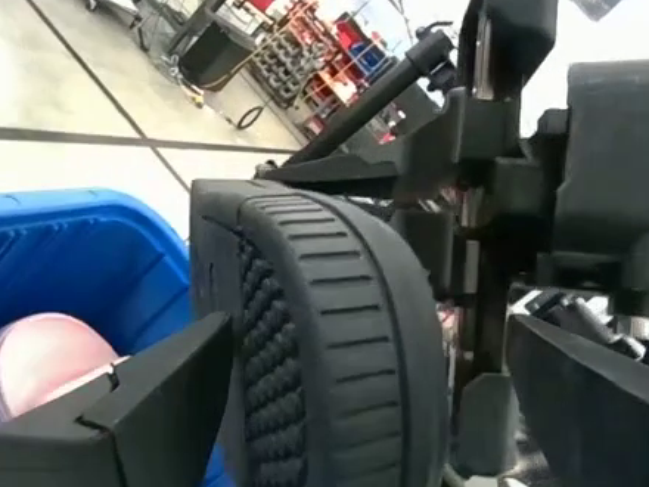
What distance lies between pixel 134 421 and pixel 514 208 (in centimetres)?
13.0

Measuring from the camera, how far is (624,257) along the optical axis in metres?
0.104

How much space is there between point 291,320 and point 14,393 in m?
0.293

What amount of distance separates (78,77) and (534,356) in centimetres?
317.9

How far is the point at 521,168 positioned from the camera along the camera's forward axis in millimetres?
154

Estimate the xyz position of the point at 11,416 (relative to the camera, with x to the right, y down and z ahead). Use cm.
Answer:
(-19.3, 10.7, 29.2)

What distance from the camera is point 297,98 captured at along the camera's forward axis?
5.482 m

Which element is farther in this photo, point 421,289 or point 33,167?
point 33,167

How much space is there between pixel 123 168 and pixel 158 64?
5.930 feet

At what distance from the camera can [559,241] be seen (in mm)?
112

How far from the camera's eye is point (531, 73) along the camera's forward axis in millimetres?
172

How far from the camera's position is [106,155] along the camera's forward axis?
7.989 feet

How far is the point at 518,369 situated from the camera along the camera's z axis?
0.100 metres

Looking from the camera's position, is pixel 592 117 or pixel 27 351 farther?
pixel 27 351

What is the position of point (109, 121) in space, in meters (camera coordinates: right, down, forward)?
(-1.198, -0.679, 2.676)

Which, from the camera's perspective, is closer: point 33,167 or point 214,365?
point 214,365

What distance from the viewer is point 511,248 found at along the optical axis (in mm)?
164

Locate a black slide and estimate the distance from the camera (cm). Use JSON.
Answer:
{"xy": [325, 363], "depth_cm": 8.0}
